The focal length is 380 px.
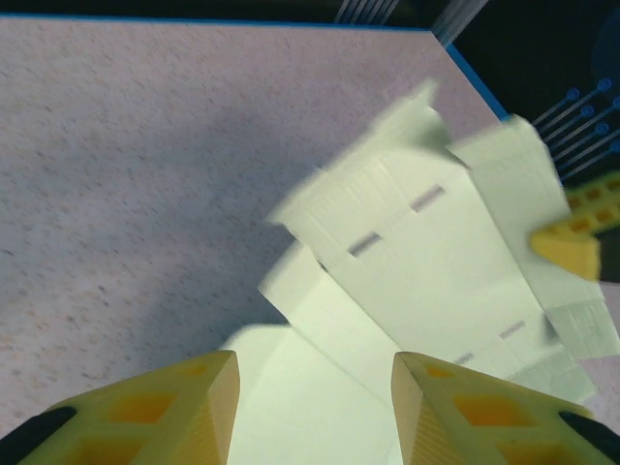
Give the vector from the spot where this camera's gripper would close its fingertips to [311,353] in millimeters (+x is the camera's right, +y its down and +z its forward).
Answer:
(0, 40, 137)

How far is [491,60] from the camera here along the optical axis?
71.0 cm

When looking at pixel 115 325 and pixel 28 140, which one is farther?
pixel 28 140

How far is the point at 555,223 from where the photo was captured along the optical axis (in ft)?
0.733

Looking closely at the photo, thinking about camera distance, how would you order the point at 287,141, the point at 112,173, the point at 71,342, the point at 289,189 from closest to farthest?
the point at 71,342 < the point at 112,173 < the point at 289,189 < the point at 287,141

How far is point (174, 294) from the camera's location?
283mm

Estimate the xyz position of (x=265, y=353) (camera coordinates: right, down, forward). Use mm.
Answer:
(-24, 67, 209)

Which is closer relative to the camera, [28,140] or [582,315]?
[582,315]

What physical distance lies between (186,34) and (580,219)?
1.368 ft

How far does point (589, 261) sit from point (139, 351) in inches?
11.18

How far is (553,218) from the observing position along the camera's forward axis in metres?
0.222

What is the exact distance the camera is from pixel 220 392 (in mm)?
78

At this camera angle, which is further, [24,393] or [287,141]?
[287,141]

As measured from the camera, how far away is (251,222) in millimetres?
342

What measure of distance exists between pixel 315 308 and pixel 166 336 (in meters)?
0.117

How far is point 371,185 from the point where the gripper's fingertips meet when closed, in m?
0.126

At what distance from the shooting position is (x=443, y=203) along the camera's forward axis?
218 mm

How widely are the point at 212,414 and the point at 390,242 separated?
169mm

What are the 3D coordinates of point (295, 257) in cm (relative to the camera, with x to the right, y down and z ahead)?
(-0.7, 1.3, 20.0)

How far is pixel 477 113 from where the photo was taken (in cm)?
63.7

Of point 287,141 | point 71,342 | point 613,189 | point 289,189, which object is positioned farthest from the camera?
point 287,141

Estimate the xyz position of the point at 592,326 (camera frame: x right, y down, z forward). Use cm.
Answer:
(19.9, 6.7, 26.2)

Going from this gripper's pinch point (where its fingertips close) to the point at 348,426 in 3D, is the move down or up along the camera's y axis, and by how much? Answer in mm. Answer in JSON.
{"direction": "down", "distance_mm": 101}

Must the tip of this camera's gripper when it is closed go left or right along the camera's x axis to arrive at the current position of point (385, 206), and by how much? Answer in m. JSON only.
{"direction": "right", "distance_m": 0.041}

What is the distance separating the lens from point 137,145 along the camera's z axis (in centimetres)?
32.7

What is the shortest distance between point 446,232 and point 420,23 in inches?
24.92

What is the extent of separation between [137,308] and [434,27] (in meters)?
0.744
